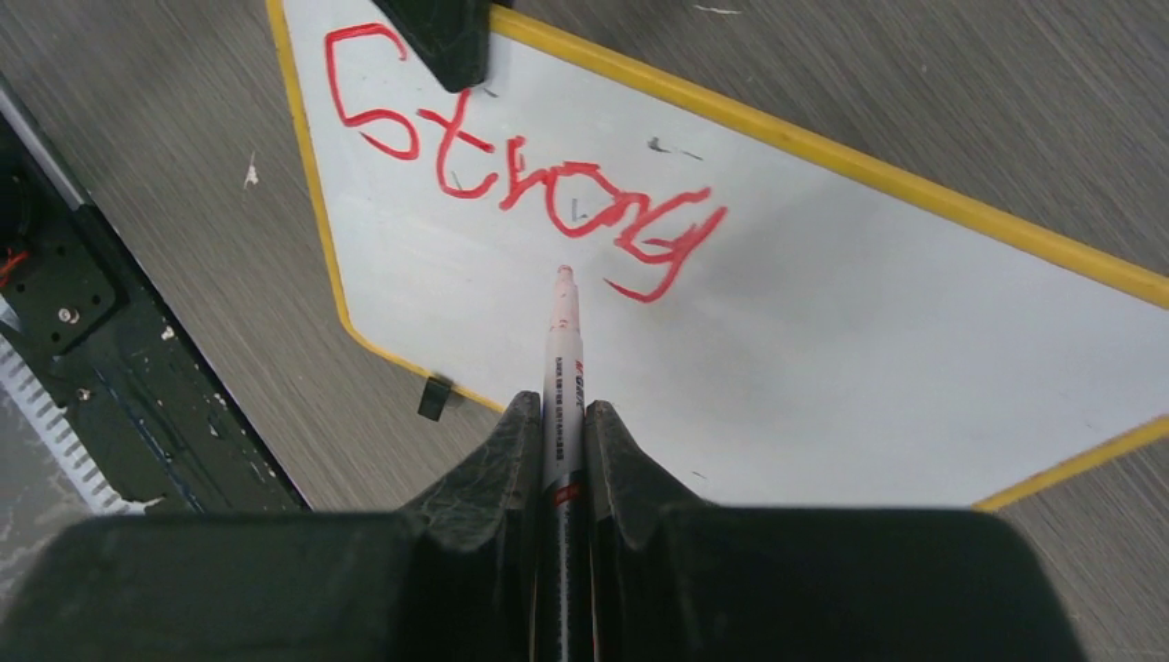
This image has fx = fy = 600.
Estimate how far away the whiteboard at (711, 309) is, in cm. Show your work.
True size ≈ 29.0 cm
Edge pixels: (311, 144), (1068, 457)
Apparent size = √((1068 − 311)² + (457 − 144)²) = 819 px
Distance = focal length × true size / apparent size = 600 × 29.0 / 819 = 21.2 cm
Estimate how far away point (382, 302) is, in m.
0.294
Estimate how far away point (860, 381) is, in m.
0.206
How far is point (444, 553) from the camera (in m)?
0.043
